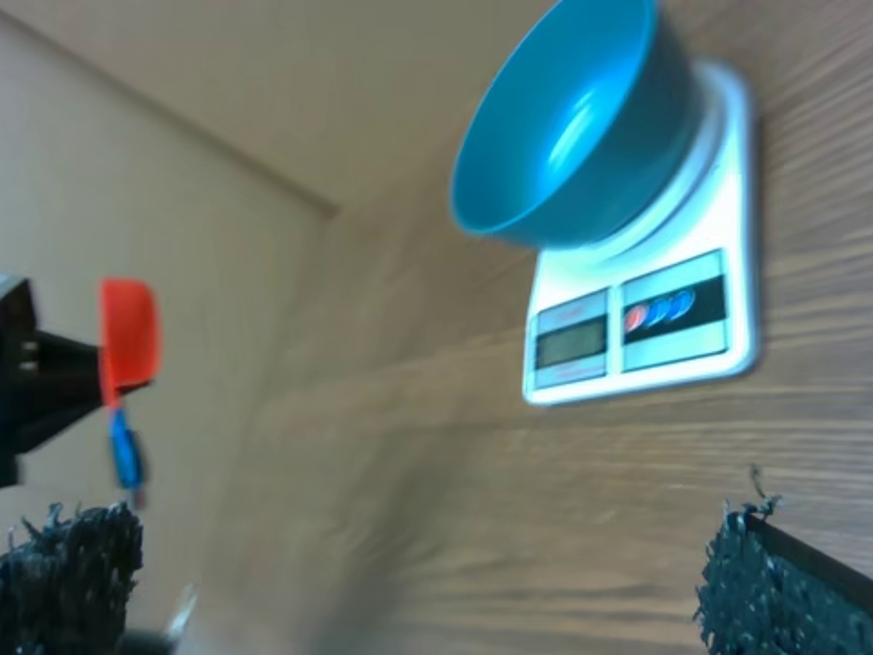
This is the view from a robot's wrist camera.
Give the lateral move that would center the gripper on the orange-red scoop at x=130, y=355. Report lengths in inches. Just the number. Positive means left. 6.7
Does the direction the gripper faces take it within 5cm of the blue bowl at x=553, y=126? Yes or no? No
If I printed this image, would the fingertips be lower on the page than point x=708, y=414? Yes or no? Yes
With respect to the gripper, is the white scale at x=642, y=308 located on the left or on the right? right
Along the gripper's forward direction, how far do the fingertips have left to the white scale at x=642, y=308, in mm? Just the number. 230
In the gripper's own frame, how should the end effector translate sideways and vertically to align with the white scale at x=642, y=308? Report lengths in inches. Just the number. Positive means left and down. -4.6, 2.2
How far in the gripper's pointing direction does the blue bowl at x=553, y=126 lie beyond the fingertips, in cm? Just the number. 35.9
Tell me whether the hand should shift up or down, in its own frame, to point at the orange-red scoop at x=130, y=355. down
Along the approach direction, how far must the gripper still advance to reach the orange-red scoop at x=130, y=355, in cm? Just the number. 22.2
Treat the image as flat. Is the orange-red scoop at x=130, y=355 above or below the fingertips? Above
